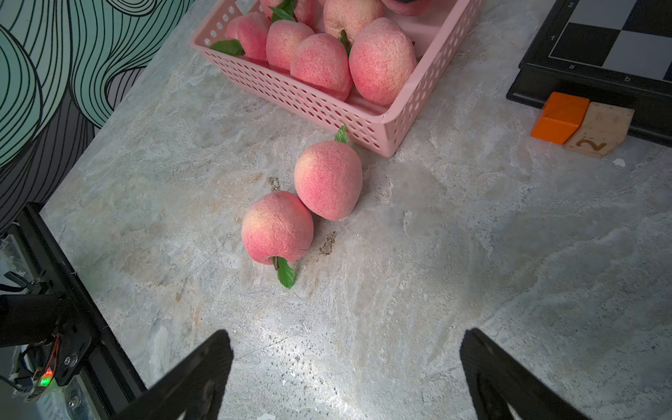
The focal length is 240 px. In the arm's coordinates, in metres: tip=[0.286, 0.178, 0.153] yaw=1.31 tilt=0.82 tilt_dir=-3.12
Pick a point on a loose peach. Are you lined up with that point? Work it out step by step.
Loose peach: at (329, 180)
Where the gripper would land if lowered straight down: (385, 312)
Offset right in the picture ≈ -0.041 m
Offset up in the picture ≈ 0.113 m
Picture right, in the arm's axes = (cos(yaw), sin(yaw)) = (cos(1.31), sin(1.31)) = (0.258, 0.966)
Picture up, in the arm's axes = (-sin(yaw), cos(yaw)) = (-0.966, 0.258)
Move = offset right × picture right + offset up × picture up = -0.041 × (0.258, 0.966) + 0.113 × (-0.966, 0.258) = (-0.120, -0.010) m
New position = tip + move = (0.286, 0.178) + (-0.120, -0.010) = (0.166, 0.168) m
Distance to move = √((-0.120)² + (-0.010)²) = 0.120 m
Lined up (within 0.02 m)? 0.120 ≥ 0.02, so no
